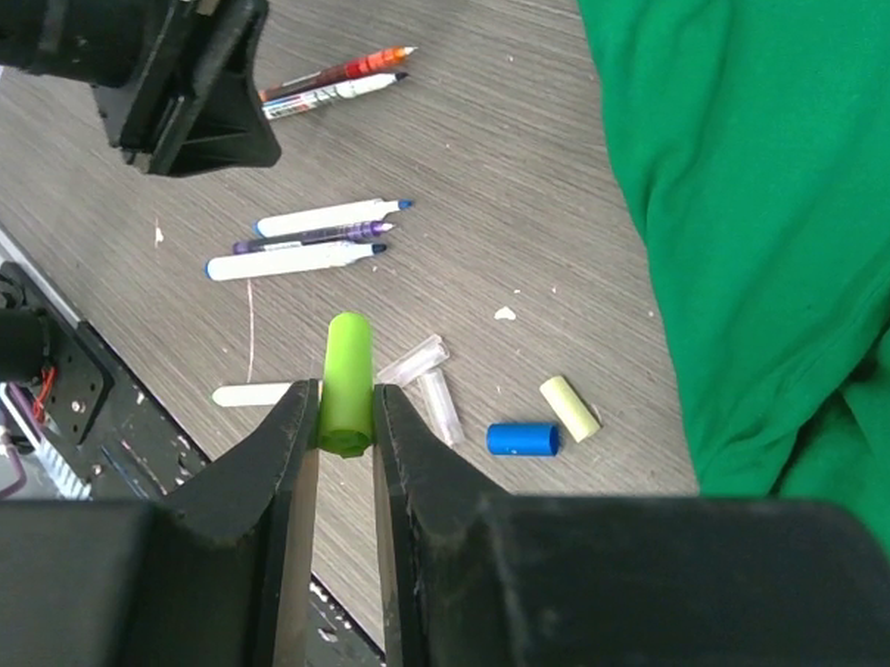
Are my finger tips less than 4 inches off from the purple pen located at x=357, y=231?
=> Nope
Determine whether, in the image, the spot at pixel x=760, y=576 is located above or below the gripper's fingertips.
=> Below
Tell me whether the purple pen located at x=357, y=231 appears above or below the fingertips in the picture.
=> Above
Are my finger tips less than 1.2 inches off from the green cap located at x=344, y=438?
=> Yep
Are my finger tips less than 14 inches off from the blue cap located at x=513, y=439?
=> Yep
